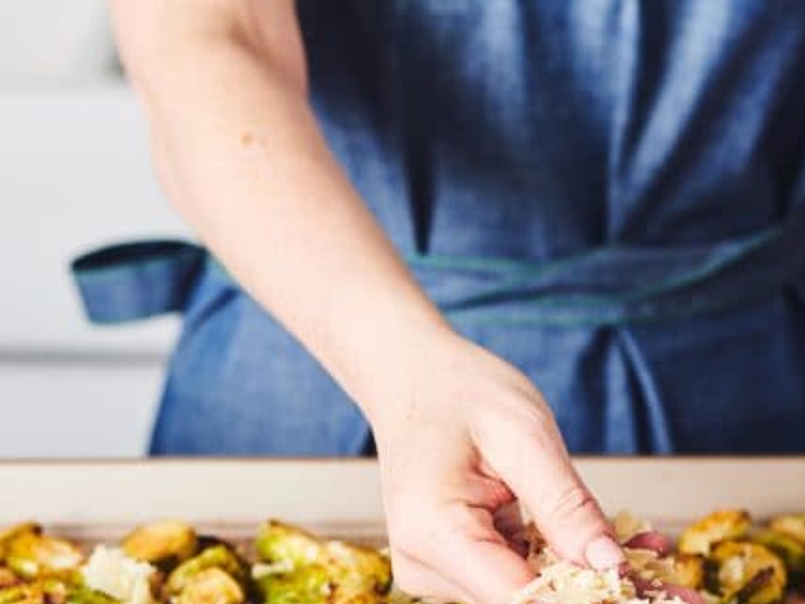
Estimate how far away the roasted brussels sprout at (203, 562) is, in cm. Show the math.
Edges: (166, 579), (249, 575)
Actual size ≈ 5.9 cm
Size in the image = √((249 − 166)² + (579 − 575)²) = 83 px
Focal length ≈ 1750 px
Depth = focal length × actual size / size in the image = 1750 × 5.9 / 83 = 124.4 cm
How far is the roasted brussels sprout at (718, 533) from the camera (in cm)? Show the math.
Edges: (678, 550), (748, 513)
Actual size ≈ 5.9 cm
Size in the image = √((748 − 678)² + (550 − 513)²) = 79 px
Depth = focal length × actual size / size in the image = 1750 × 5.9 / 79 = 130.7 cm
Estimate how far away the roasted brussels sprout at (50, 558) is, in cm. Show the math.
Edges: (8, 545), (78, 567)
Actual size ≈ 5.3 cm
Size in the image = √((78 − 8)² + (567 − 545)²) = 73 px
Depth = focal length × actual size / size in the image = 1750 × 5.3 / 73 = 127.1 cm
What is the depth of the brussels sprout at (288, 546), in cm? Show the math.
Edges: (255, 536), (320, 555)
Actual size ≈ 4.9 cm
Size in the image = √((320 − 255)² + (555 − 536)²) = 68 px
Depth = focal length × actual size / size in the image = 1750 × 4.9 / 68 = 126.1 cm
